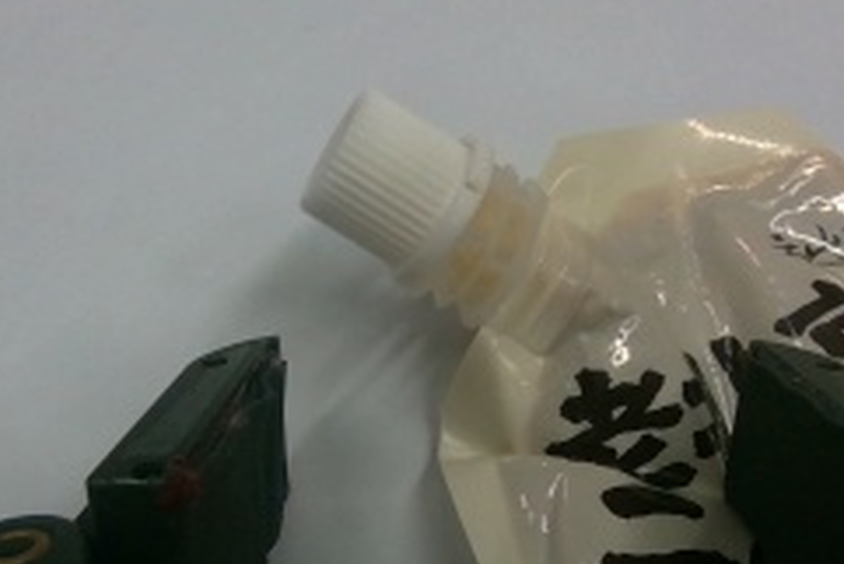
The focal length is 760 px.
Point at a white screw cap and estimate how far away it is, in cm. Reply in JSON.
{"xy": [397, 183], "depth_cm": 9.0}
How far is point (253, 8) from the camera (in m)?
0.151
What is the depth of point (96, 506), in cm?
6.1
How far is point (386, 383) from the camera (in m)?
0.113
